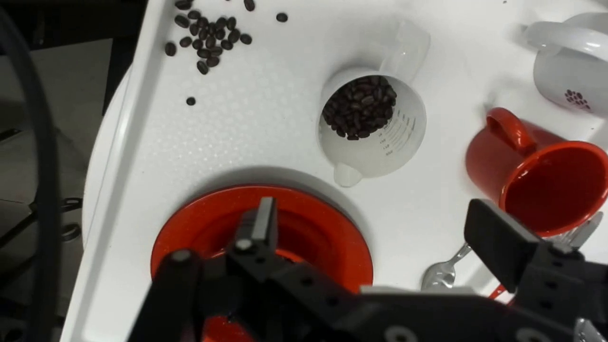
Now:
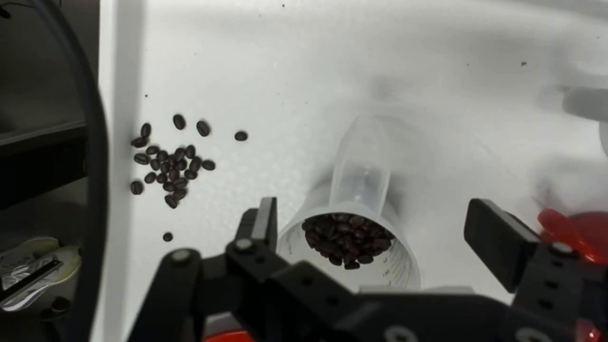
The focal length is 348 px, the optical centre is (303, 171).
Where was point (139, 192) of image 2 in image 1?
[173, 54]
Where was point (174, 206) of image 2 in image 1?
[204, 72]
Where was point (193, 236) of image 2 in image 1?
[215, 104]
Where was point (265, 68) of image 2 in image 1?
out of view
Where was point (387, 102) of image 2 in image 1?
[406, 11]
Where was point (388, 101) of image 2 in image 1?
[407, 11]
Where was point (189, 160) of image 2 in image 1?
[228, 31]
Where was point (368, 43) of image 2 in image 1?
out of view
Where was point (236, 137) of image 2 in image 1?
[277, 18]
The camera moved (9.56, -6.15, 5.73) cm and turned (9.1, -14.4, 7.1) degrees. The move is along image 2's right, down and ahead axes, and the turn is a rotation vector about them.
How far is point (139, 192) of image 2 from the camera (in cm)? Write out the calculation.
Match in image 1: (173, 54)
Lens distortion: small
Corrected for the turn = (173, 54) rotated by (-9.1, 14.4, -7.1) degrees = (260, 128)
Disparity in x = 260 - 139 = 121 px
Pixels from centre = 260 - 303 = -43 px
Depth = (focal length * move right - pixels from centre * move ahead) / disparity = (348 * 9.56 - (-43) * 5.73) / 121 = (3326.88 - (-246.39)) / 121 = 3573.27 / 121 = 29.5 cm
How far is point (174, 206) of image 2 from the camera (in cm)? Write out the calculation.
Match in image 1: (204, 72)
Lens distortion: small
Corrected for the turn = (204, 72) rotated by (-9.1, 14.4, -7.1) degrees = (288, 139)
Disparity in x = 288 - 174 = 114 px
Pixels from centre = 288 - 303 = -15 px
Depth = (focal length * move right - pixels from centre * move ahead) / disparity = (348 * 9.56 - (-15) * 5.73) / 114 = (3326.88 - (-85.95)) / 114 = 3412.83 / 114 = 29.9 cm
